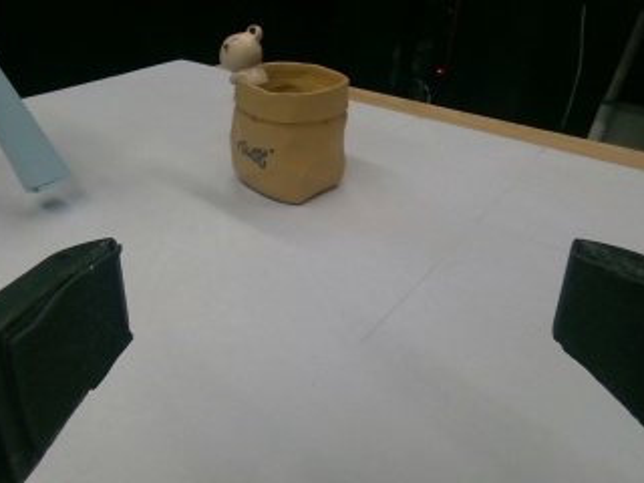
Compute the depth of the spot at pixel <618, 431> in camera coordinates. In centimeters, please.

16.8 cm.

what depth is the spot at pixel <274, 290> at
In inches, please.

9.0 in.

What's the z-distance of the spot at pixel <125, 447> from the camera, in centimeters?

15.6 cm.

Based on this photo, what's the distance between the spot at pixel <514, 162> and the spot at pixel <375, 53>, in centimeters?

121.7 cm.

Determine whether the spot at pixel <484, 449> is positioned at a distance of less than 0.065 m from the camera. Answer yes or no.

No.

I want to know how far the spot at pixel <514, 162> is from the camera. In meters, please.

0.357 m.

